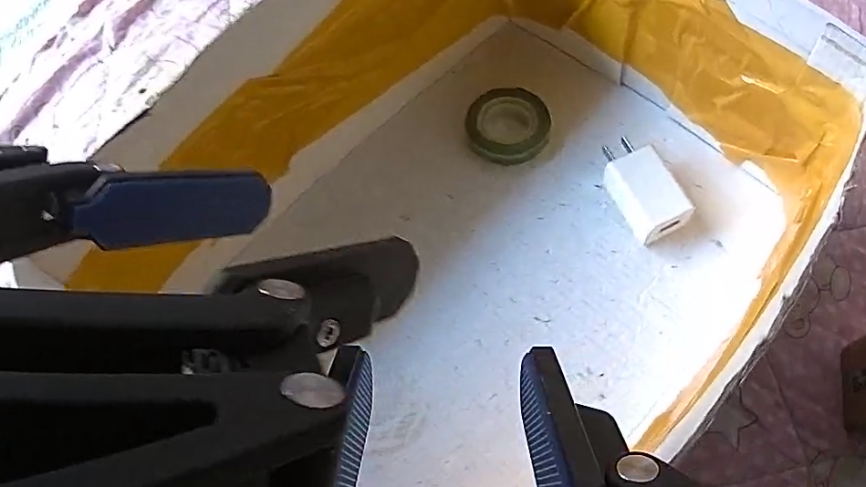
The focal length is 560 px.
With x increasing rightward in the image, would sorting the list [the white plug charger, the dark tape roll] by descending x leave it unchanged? yes
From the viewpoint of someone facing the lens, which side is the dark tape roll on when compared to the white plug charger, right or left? right
